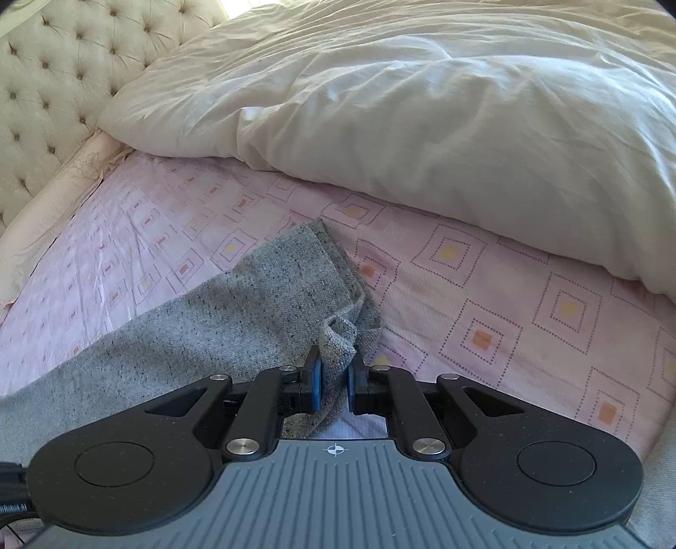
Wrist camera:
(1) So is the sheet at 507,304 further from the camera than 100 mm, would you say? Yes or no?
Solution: Yes
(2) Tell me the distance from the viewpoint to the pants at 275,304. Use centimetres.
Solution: About 18.7 cm
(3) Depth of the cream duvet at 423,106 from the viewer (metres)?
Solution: About 0.168 m
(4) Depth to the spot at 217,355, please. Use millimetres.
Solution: About 164 mm
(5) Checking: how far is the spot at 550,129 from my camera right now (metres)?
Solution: About 0.122 m
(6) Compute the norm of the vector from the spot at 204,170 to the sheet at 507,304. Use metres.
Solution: About 0.378 m
